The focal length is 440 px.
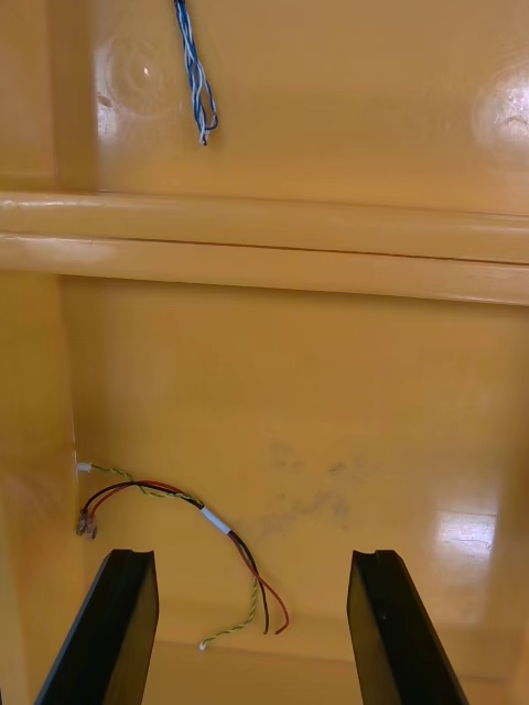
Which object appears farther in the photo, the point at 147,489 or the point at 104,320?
the point at 147,489

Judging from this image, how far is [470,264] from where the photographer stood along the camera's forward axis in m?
0.162

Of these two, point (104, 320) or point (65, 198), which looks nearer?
point (65, 198)

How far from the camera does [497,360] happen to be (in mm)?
236

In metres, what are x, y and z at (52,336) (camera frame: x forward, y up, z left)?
(0.239, 0.009, 0.112)

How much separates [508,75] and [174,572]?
33.7cm

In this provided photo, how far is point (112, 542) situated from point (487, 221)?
28.3cm

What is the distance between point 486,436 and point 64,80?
293 millimetres

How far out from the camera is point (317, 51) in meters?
0.199

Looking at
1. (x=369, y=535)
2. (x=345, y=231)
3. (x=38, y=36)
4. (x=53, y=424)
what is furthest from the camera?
(x=369, y=535)

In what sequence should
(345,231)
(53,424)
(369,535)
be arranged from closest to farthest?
(345,231) → (53,424) → (369,535)

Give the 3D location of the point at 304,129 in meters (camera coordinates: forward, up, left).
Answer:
(0.209, 0.108, -0.024)

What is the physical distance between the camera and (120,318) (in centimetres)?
24.3

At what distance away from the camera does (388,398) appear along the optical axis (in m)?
0.246

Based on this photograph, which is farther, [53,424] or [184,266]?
[53,424]

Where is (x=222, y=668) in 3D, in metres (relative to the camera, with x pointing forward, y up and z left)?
(0.302, -0.222, 0.023)

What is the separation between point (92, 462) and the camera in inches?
10.68

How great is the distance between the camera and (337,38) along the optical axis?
0.197 metres

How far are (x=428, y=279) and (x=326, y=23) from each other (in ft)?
0.427

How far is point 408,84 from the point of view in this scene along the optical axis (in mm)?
200

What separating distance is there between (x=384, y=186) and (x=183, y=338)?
0.131 meters

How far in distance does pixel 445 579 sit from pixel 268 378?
17.9 centimetres

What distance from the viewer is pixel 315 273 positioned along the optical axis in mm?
166
